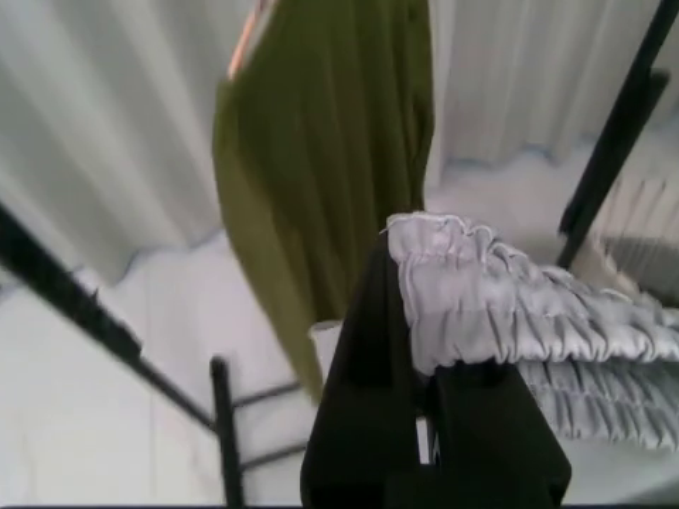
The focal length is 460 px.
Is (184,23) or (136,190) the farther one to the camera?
(136,190)

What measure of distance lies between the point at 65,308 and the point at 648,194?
0.941 meters

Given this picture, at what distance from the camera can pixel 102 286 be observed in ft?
4.361

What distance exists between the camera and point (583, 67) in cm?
119.9

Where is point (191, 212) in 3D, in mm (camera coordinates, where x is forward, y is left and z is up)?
(1298, 410, 116)

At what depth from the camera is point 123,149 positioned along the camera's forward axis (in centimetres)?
108.4

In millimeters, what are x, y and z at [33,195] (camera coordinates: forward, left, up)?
(1072, 697, 134)

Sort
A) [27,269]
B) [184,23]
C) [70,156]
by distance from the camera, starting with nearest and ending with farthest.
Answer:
[27,269], [184,23], [70,156]

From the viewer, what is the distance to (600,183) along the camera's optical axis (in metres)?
0.637

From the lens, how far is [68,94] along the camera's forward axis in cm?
97.5

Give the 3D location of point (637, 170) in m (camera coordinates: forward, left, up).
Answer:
(1.417, -0.962, 0.273)

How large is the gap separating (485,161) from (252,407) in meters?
1.007

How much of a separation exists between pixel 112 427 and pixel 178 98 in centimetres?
77.4

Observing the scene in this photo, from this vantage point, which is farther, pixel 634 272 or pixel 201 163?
pixel 201 163

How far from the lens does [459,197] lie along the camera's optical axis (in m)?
1.398

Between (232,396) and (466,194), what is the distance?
885 mm

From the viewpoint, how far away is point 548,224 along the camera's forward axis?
1.306 metres

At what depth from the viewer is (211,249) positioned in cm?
137.2

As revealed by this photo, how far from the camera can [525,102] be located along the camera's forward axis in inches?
50.93

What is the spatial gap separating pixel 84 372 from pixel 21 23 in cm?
79.1

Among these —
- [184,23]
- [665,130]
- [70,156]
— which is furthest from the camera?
[665,130]

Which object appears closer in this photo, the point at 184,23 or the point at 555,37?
the point at 184,23

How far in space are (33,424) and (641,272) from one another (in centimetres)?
143.7
